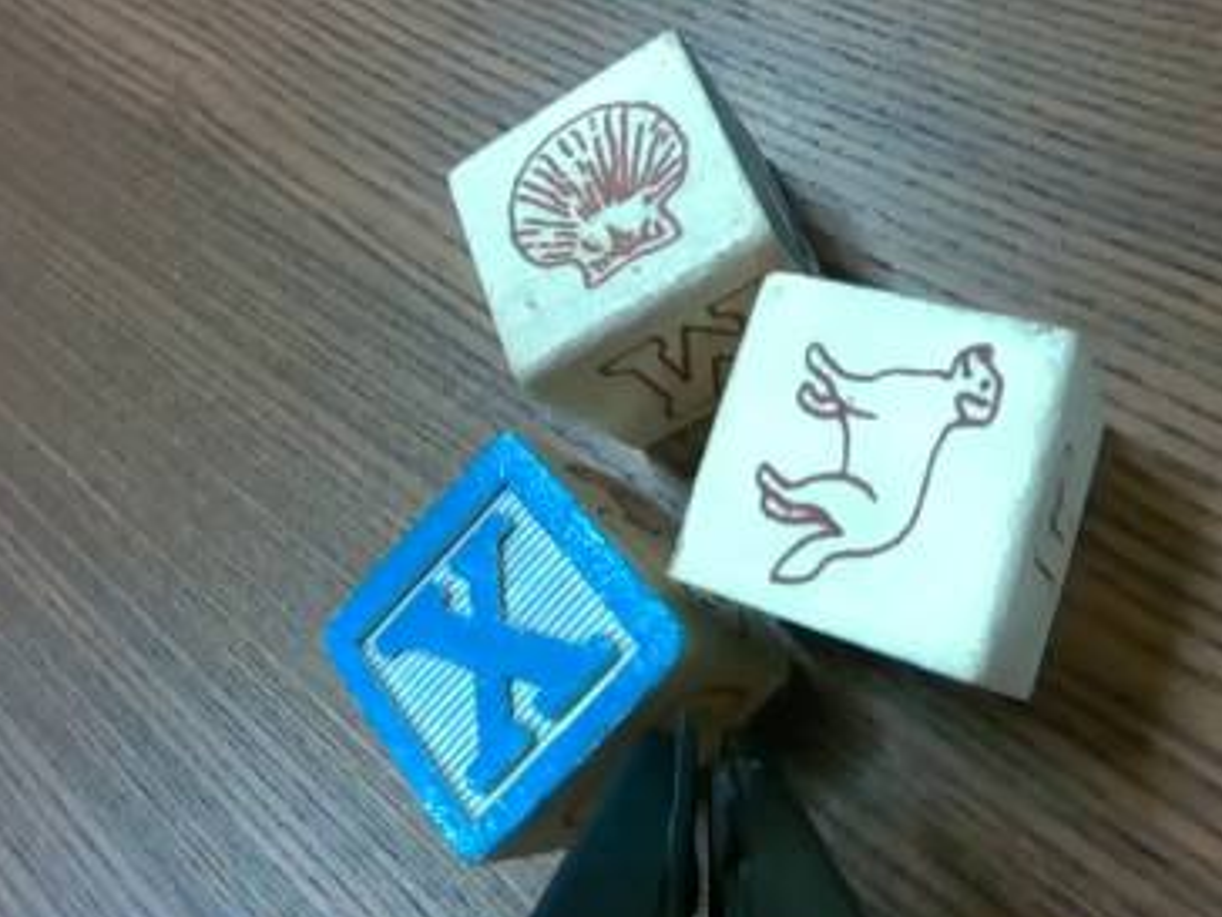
### How wide does the shell drawing @ (602,176) measure in millimeters? No need to be exact.
21 millimeters

